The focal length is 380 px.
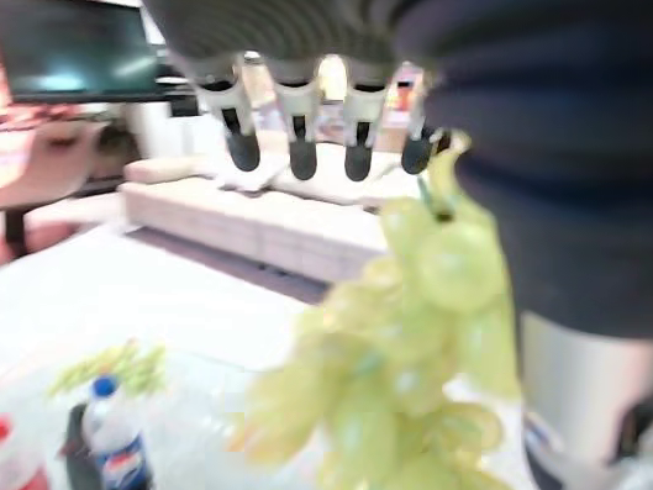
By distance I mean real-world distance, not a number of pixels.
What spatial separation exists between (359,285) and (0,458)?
59.0cm

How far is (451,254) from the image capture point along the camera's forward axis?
0.12 meters

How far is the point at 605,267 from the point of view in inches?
2.17

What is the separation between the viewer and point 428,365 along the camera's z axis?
114 millimetres

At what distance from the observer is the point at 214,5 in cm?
6.3

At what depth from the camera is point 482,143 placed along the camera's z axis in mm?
61

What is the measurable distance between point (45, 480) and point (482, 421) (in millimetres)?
620

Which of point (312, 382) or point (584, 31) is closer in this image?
point (584, 31)

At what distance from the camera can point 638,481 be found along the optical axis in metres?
1.06

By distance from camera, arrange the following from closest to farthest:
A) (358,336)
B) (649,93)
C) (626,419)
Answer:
(649,93), (626,419), (358,336)

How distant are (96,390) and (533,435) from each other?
2.023ft

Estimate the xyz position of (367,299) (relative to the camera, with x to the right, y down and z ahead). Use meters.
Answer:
(0.014, 0.019, 0.130)

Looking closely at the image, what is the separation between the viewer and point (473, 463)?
12.1 centimetres

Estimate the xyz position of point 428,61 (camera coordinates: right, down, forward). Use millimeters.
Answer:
(15, -26, 56)

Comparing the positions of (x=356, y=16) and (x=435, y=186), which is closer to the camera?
(x=356, y=16)

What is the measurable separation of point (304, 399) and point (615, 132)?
66 millimetres

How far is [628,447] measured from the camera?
0.07 m

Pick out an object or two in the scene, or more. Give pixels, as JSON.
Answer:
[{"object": "stem", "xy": [437, 173]}]
